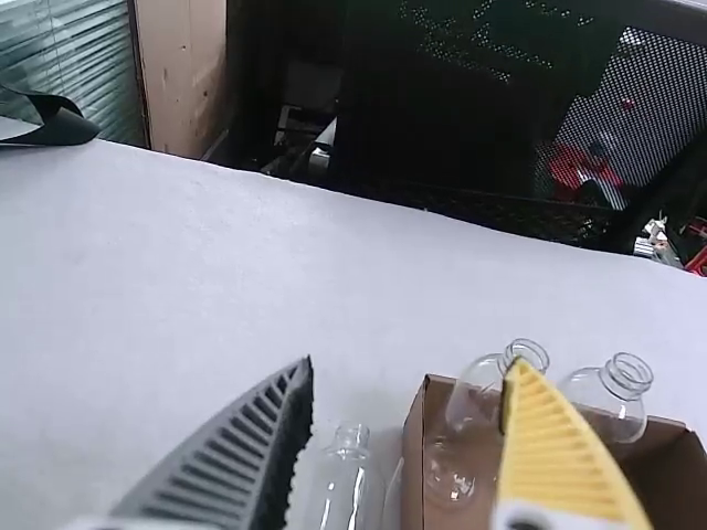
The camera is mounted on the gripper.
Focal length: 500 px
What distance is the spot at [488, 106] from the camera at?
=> approx. 59.3cm
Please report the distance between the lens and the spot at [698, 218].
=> approx. 195.0cm
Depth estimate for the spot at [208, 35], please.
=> approx. 121.4cm
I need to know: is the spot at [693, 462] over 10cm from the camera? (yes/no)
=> yes
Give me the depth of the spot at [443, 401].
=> approx. 27.2cm
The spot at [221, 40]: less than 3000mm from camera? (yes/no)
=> yes
